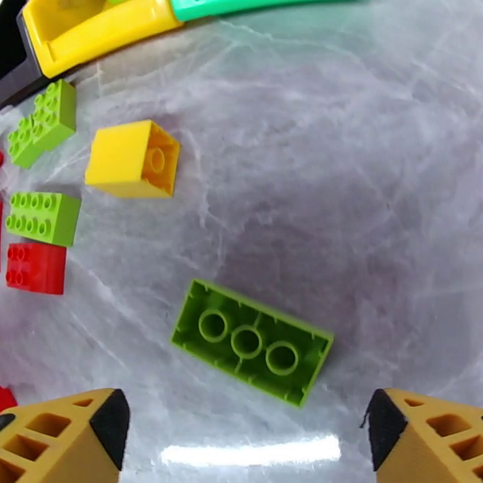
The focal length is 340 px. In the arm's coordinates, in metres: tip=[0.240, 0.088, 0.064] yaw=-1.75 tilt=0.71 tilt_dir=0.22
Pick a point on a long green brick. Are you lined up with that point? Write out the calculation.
Long green brick: at (272, 351)
Going straight down, the gripper lands at: (280, 381)
Error right in the picture ~ -0.003 m
Error up in the picture ~ 0.013 m
Picture right, in the arm's axes = (cos(yaw), sin(yaw)) = (cos(-1.75), sin(-1.75)) = (-0.178, -0.984)
Picture up, in the arm's axes = (-sin(yaw), cos(yaw)) = (0.984, -0.178)
Move = error right * picture right + error up * picture up = -0.003 * (-0.178, -0.984) + 0.013 * (0.984, -0.178) = (0.013, 0.001) m
Goal = tip + move = (0.240, 0.088) + (0.013, 0.001) = (0.253, 0.089) m
Length of the move = sqrt(0.013**2 + 0.001**2) = 0.013 m
Lined up (within 0.02 m)? 0.013 < 0.02, so yes
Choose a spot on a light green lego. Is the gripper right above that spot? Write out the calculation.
Light green lego: at (23, 153)
Going straight down, the gripper lands at: (280, 381)
Error right in the picture ~ -0.198 m
Error up in the picture ~ 0.140 m
Picture right, in the arm's axes = (cos(yaw), sin(yaw)) = (cos(-1.75), sin(-1.75)) = (-0.178, -0.984)
Picture up, in the arm's axes = (-sin(yaw), cos(yaw)) = (0.984, -0.178)
Move = error right * picture right + error up * picture up = -0.198 * (-0.178, -0.984) + 0.140 * (0.984, -0.178) = (0.173, 0.170) m
Goal = tip + move = (0.240, 0.088) + (0.173, 0.170) = (0.413, 0.258) m
Length of the move = sqrt(0.173**2 + 0.170**2) = 0.243 m
Lined up (within 0.02 m)? 0.243 >= 0.02, so no
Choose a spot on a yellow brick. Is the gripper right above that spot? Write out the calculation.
Yellow brick: at (136, 155)
Going straight down, the gripper lands at: (280, 381)
Error right in the picture ~ -0.065 m
Error up in the picture ~ 0.101 m
Picture right, in the arm's axes = (cos(yaw), sin(yaw)) = (cos(-1.75), sin(-1.75)) = (-0.178, -0.984)
Picture up, in the arm's axes = (-sin(yaw), cos(yaw)) = (0.984, -0.178)
Move = error right * picture right + error up * picture up = -0.065 * (-0.178, -0.984) + 0.101 * (0.984, -0.178) = (0.111, 0.046) m
Goal = tip + move = (0.240, 0.088) + (0.111, 0.046) = (0.351, 0.134) m
Length of the move = sqrt(0.111**2 + 0.046**2) = 0.120 m
Lined up (within 0.02 m)? 0.120 >= 0.02, so no
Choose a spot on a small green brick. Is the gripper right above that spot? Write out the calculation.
Small green brick: at (43, 217)
Going straight down, the gripper lands at: (280, 381)
Error right in the picture ~ -0.150 m
Error up in the picture ~ 0.083 m
Picture right, in the arm's axes = (cos(yaw), sin(yaw)) = (cos(-1.75), sin(-1.75)) = (-0.178, -0.984)
Picture up, in the arm's axes = (-sin(yaw), cos(yaw)) = (0.984, -0.178)
Move = error right * picture right + error up * picture up = -0.150 * (-0.178, -0.984) + 0.083 * (0.984, -0.178) = (0.108, 0.133) m
Goal = tip + move = (0.240, 0.088) + (0.108, 0.133) = (0.348, 0.221) m
Length of the move = sqrt(0.108**2 + 0.133**2) = 0.171 m
Lined up (within 0.02 m)? 0.171 >= 0.02, so no
